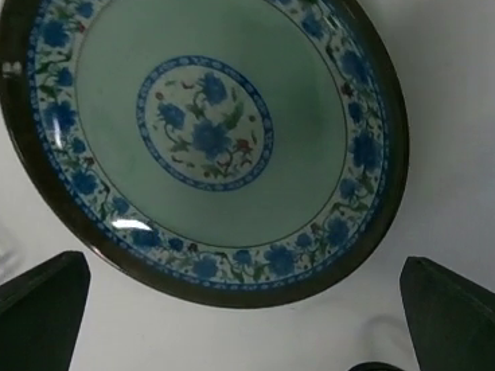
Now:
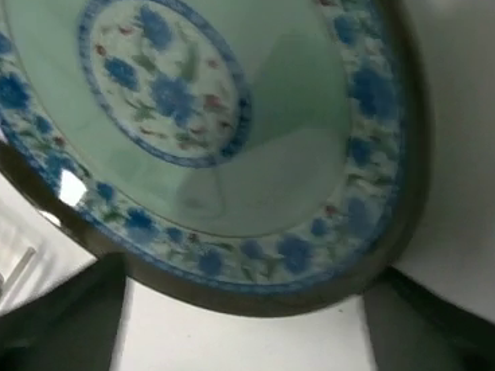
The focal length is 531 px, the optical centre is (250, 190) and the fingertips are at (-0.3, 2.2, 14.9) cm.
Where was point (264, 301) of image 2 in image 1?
[248, 296]
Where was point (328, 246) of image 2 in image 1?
[309, 254]
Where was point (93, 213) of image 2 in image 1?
[105, 222]
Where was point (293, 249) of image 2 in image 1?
[279, 256]
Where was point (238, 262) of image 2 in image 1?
[229, 267]
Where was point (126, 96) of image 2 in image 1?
[168, 132]
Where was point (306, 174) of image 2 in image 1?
[300, 200]
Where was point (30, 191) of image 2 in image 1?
[52, 199]
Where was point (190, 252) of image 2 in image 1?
[187, 258]
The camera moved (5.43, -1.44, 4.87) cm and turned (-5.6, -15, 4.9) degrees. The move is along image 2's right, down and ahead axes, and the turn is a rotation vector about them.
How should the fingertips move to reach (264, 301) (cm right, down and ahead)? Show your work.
Match in image 1: (248, 296)
Lens distortion: small
Corrected for the turn = (248, 296) rotated by (5.6, 15, -4.9) degrees = (396, 239)
Shift in x = 396 - 264 = 132 px
Pixels from centre = 396 - 250 = 146 px
Depth = (focal length × move right - pixels from centre × move ahead) / shift = (531 × 5.43 - 146 × 4.87) / 132 = (2883.33 - 711.02) / 132 = 2172.31 / 132 = 16.5 cm
Right of the camera = (x - centre x) × depth / focal length = (264 - 250) × 16.5 / 531 = 0.4 cm
Down from the camera = (y - centre y) × depth / focal length = (301 - 190) × 16.5 / 531 = 3.4 cm
Offset = (right, down, depth) - fingertips = (0.4, 3.4, 16.5) - (-0.3, 2.2, 14.9) = (0.7, 1.2, 1.6) cm
If I closed now, would that point be between the fingertips? no
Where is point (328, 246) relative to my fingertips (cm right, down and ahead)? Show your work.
Match in image 1: (309, 254)
Lens distortion: small
Corrected for the turn = (309, 254) rotated by (5.6, 15, -4.9) degrees = (460, 192)
Shift in x = 460 - 328 = 132 px
Pixels from centre = 460 - 250 = 210 px
Depth = (focal length × move right - pixels from centre × move ahead) / shift = (531 × 5.43 - 210 × 4.87) / 132 = (2883.33 - 1022.7) / 132 = 1860.63 / 132 = 14.1 cm
Right of the camera = (x - centre x) × depth / focal length = (328 - 250) × 14.1 / 531 = 2.1 cm
Down from the camera = (y - centre y) × depth / focal length = (246 - 190) × 14.1 / 531 = 1.5 cm
Offset = (right, down, depth) - fingertips = (2.1, 1.5, 14.1) - (-0.3, 2.2, 14.9) = (2.4, -0.7, -0.8) cm
If I closed now, would that point be between the fingertips? maybe
